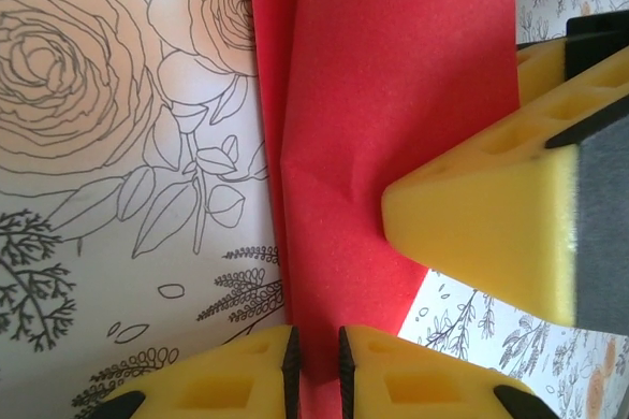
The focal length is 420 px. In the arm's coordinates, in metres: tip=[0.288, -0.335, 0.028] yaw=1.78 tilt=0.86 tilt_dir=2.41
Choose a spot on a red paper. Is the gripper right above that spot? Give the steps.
Red paper: at (394, 92)
Going straight down, the gripper lands at: (307, 338)
Gap right in the picture: about 0.011 m
Gap up in the picture: about 0.055 m
Picture right, in the arm's axes = (cos(yaw), sin(yaw)) = (cos(1.78), sin(1.78)) = (-0.208, 0.978)
Picture up, in the arm's axes = (-sin(yaw), cos(yaw)) = (-0.978, -0.208)
Move = gap right * picture right + gap up * picture up = 0.011 * (-0.208, 0.978) + 0.055 * (-0.978, -0.208) = (-0.056, -0.001) m
Goal = tip + move = (0.288, -0.335) + (-0.056, -0.001) = (0.232, -0.336) m
Length of the move = sqrt((-0.056)^2 + (-0.001)^2) = 0.056 m
Lined up (within 0.02 m)? 0.056 >= 0.02, so no
